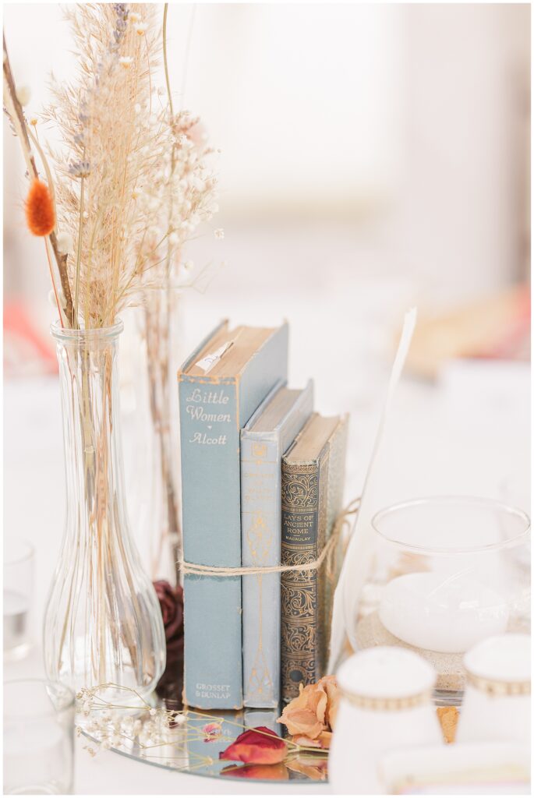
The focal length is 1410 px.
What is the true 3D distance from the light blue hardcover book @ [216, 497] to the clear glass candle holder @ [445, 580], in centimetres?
roughly 14.6 centimetres
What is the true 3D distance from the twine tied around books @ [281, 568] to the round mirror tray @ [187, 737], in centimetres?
roughly 11.8 centimetres
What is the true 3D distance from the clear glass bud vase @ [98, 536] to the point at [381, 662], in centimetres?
roughly 22.2 centimetres
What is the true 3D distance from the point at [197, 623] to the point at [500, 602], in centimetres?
roughly 18.7 centimetres
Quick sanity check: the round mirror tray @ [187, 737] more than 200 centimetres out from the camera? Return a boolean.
false
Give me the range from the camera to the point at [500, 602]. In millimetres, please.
That's 850 millimetres.
